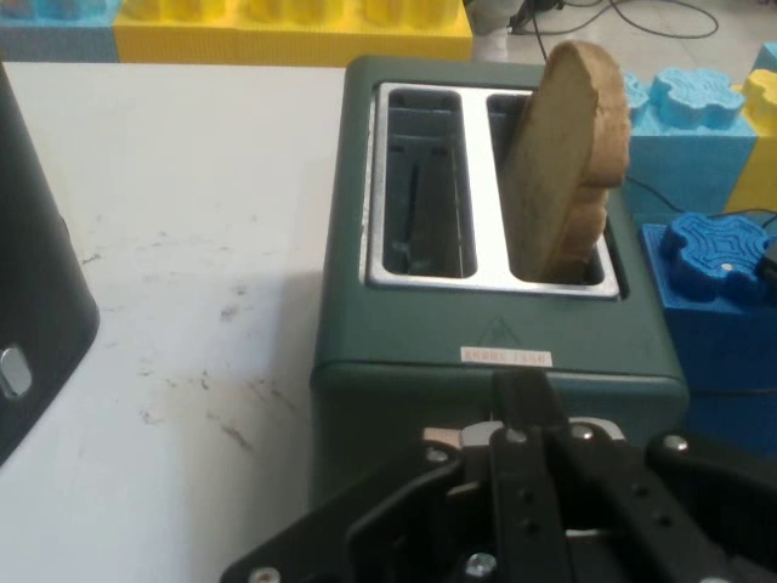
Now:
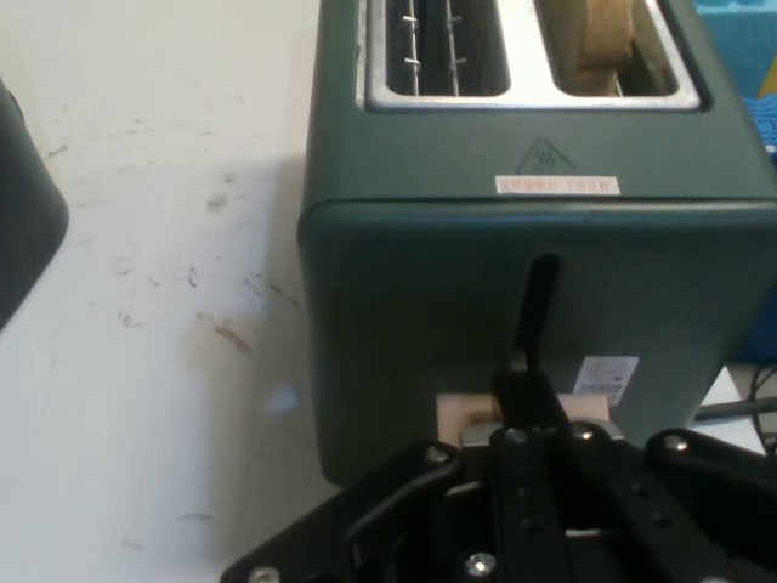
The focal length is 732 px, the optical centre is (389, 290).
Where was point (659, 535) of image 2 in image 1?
on the gripper
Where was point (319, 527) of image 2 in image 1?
on the gripper
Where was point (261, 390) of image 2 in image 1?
[260, 486]
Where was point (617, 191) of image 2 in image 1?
[550, 363]
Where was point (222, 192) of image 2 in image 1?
[234, 303]
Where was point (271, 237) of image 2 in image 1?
[275, 346]
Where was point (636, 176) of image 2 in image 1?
[565, 352]
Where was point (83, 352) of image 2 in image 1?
[107, 445]
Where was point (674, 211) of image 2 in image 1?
[592, 382]
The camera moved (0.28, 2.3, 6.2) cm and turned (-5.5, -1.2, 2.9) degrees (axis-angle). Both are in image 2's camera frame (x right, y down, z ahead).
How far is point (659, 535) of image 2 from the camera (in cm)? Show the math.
Match in image 1: it moves with the camera, so can't triangulate
Depth ~ 10.5 cm
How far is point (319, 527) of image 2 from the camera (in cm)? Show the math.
Match in image 1: it moves with the camera, so can't triangulate
Depth ~ 11.5 cm
